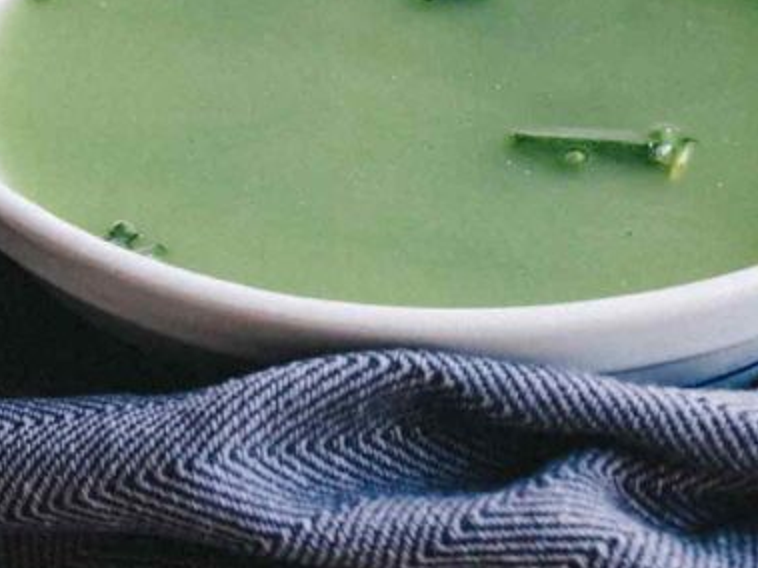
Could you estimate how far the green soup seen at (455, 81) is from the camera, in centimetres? That's 61.5 centimetres.
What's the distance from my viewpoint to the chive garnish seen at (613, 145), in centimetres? Close to 60.2 centimetres.
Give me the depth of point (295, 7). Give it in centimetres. It's roughly 62.7 centimetres from the lens.
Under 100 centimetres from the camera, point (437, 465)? Yes
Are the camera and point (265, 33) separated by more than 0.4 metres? Yes
